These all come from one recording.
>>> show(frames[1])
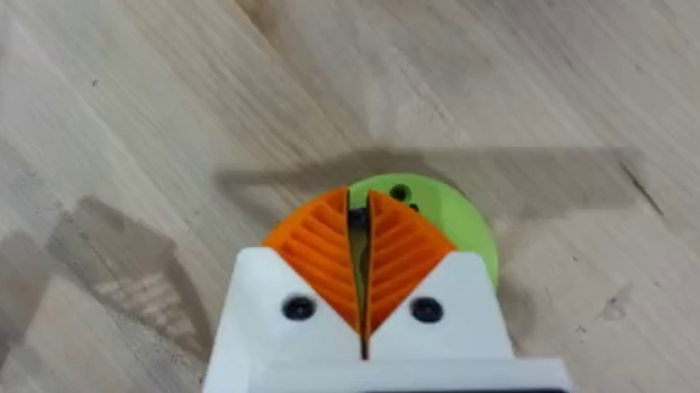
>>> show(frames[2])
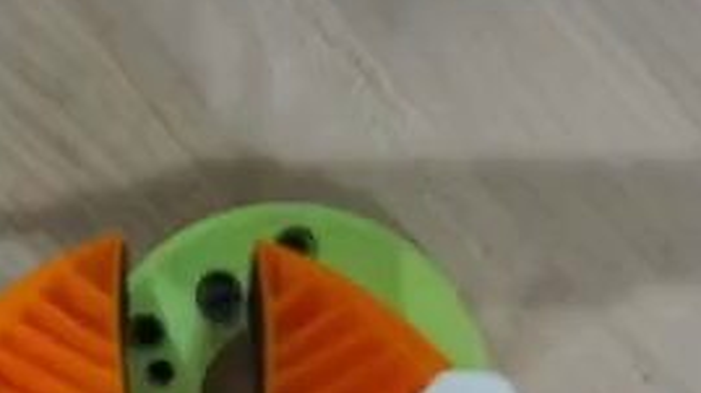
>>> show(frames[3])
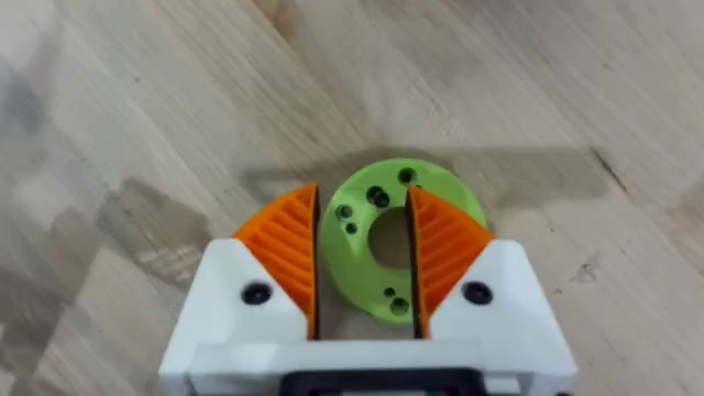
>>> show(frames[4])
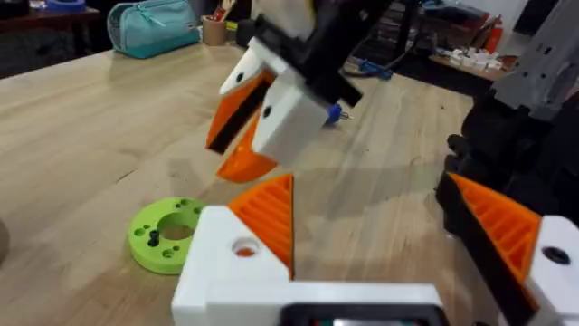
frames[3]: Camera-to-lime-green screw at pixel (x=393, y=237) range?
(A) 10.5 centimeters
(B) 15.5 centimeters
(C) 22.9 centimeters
C
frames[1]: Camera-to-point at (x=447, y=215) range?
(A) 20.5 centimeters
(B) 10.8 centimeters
A
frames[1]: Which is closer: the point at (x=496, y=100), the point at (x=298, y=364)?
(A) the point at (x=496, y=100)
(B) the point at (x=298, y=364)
B
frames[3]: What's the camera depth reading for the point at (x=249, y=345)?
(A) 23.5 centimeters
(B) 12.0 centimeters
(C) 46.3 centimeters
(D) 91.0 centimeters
B
